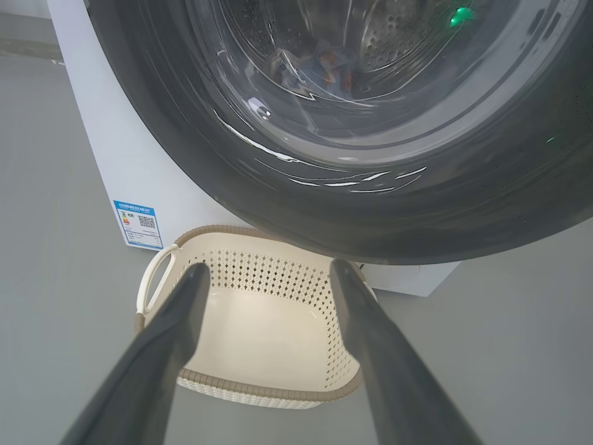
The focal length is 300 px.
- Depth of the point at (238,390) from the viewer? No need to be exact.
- Somewhere near 32 cm.
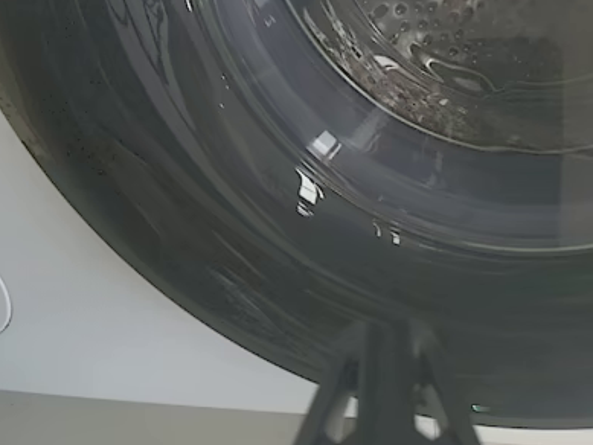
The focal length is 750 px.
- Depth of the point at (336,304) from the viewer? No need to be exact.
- Somewhere near 37 cm.
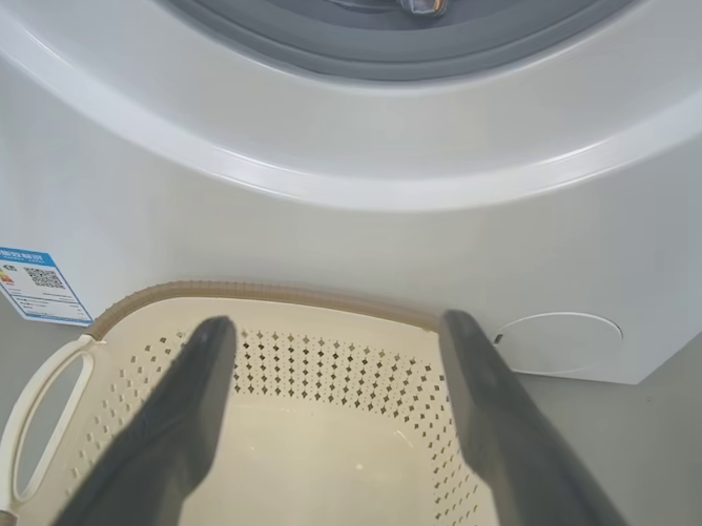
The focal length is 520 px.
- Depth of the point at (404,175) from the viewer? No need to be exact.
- Somewhere near 30 cm.
